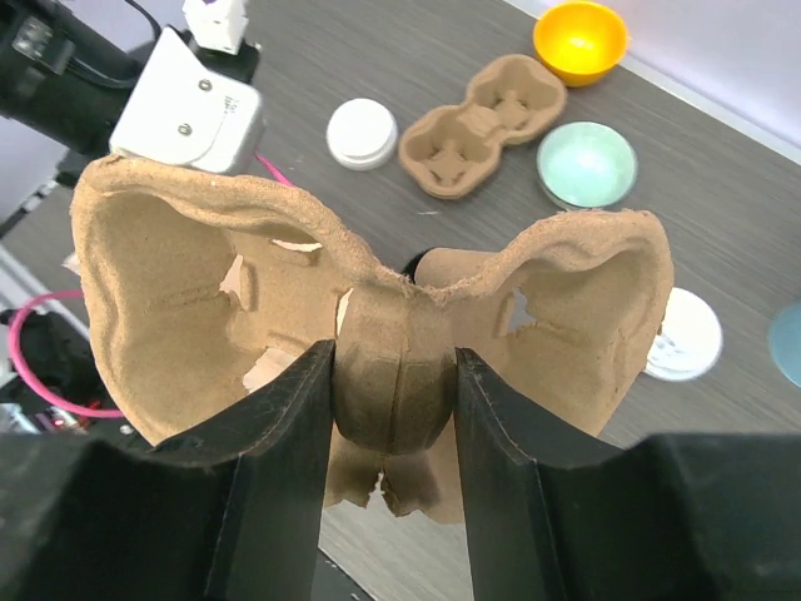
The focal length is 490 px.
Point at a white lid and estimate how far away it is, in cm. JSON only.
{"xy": [363, 130], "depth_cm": 61.7}
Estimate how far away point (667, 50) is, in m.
0.632
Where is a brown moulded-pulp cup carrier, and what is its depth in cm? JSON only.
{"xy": [452, 149], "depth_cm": 61.3}
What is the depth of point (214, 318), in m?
0.179
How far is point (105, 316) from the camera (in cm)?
15.1
